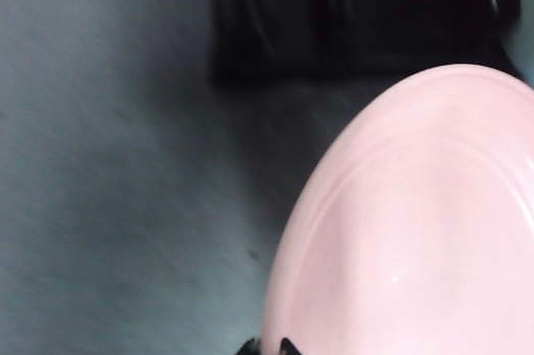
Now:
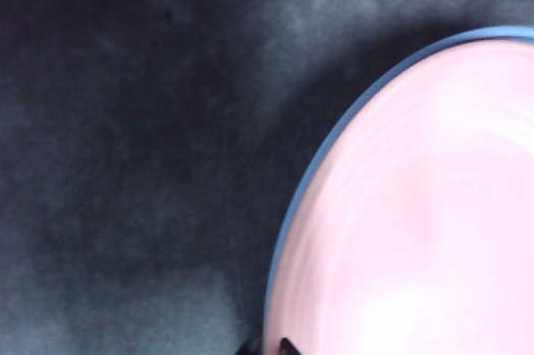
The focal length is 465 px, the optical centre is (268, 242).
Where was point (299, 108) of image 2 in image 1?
hidden
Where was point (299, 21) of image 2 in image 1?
hidden
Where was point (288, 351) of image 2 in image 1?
on the gripper
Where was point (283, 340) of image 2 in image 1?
on the gripper
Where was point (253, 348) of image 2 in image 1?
on the gripper
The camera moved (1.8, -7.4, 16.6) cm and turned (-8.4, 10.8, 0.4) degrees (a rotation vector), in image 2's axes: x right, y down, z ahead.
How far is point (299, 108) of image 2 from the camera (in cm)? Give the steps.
Same point in image 1: hidden, so can't triangulate
Depth ≈ 15.9 cm
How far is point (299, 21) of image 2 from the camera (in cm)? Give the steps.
Same point in image 1: hidden, so can't triangulate
Depth ≈ 15.7 cm
